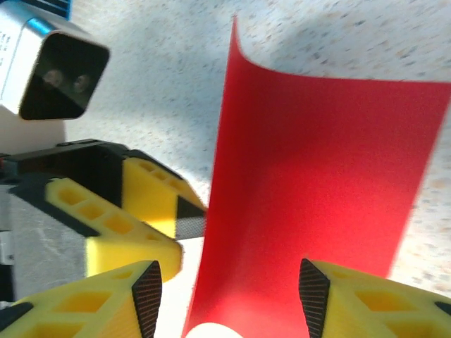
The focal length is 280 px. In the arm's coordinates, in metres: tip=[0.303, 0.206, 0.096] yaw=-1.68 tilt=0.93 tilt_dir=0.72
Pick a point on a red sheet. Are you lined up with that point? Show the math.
Red sheet: at (317, 176)
Going straight down, the gripper lands at: (340, 244)
Gap right in the picture ≈ -0.011 m
Gap up in the picture ≈ 0.039 m
Picture right, in the arm's axes = (cos(yaw), sin(yaw)) = (cos(-1.68), sin(-1.68)) = (-0.109, -0.994)
Picture up, in the arm's axes = (-sin(yaw), cos(yaw)) = (0.994, -0.109)
Move = gap right · picture right + gap up · picture up = -0.011 · (-0.109, -0.994) + 0.039 · (0.994, -0.109) = (0.040, 0.007) m
Target = tip + move = (0.303, 0.206) + (0.040, 0.007) = (0.343, 0.213) m
Distance to move = √(0.040² + 0.007²) = 0.041 m
Lined up (within 0.02 m)? 0.041 ≥ 0.02, so no
